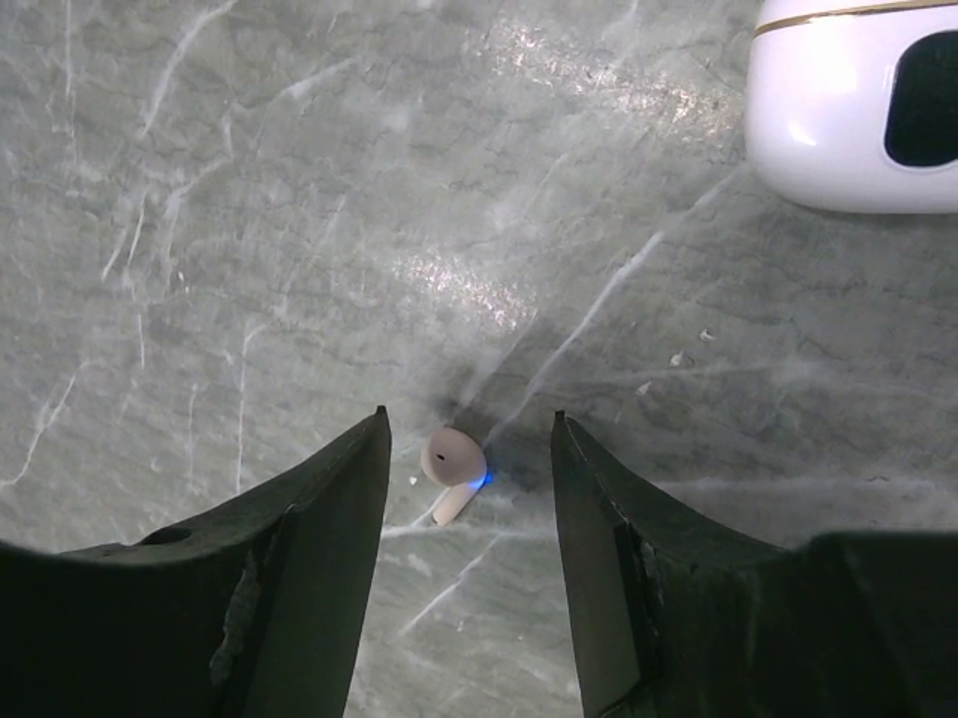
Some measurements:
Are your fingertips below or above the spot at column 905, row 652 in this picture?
above
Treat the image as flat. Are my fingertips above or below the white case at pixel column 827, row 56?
below
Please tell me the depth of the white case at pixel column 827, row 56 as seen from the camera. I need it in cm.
9.2
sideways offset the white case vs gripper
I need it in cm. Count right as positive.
5.8
